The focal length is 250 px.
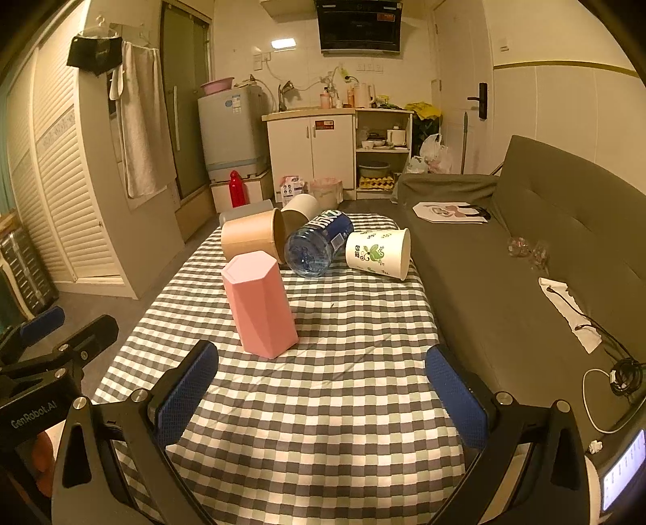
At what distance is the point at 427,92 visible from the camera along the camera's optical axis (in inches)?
69.95

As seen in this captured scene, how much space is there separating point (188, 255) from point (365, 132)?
1.745 metres

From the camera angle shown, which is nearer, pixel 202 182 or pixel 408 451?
pixel 408 451

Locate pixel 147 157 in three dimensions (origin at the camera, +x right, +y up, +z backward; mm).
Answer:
(-972, 630, -1019)

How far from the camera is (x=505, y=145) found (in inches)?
38.49

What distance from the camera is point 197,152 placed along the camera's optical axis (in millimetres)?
1727

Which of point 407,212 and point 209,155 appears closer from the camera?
point 407,212

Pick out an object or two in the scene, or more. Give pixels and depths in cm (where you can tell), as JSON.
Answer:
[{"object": "grey sofa", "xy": [544, 258]}, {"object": "printed white paper cup", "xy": [379, 252], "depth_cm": 31.6}, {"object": "blue water bottle", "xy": [317, 246]}]

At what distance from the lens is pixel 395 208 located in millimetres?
1891

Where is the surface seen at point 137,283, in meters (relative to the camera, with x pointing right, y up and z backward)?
(-1.041, -0.068, -1.110)

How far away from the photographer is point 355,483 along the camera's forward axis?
136mm

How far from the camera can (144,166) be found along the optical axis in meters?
1.019

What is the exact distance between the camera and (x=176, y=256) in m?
1.469

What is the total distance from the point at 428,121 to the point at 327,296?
6.984 feet

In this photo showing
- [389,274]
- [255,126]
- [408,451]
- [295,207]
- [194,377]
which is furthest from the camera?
[255,126]

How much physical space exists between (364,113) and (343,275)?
2.048m

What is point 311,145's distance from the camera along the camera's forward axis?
6.051 ft

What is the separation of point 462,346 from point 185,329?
57.8cm
